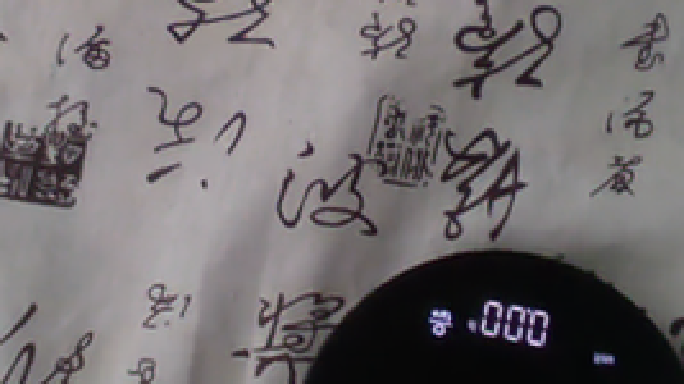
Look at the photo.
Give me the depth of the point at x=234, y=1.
17.0 in
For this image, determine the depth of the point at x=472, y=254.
16.3 in
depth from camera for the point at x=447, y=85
16.8 in
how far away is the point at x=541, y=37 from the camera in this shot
16.9 in
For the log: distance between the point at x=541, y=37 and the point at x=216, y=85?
4.8 in
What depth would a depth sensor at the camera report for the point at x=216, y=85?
16.9 in
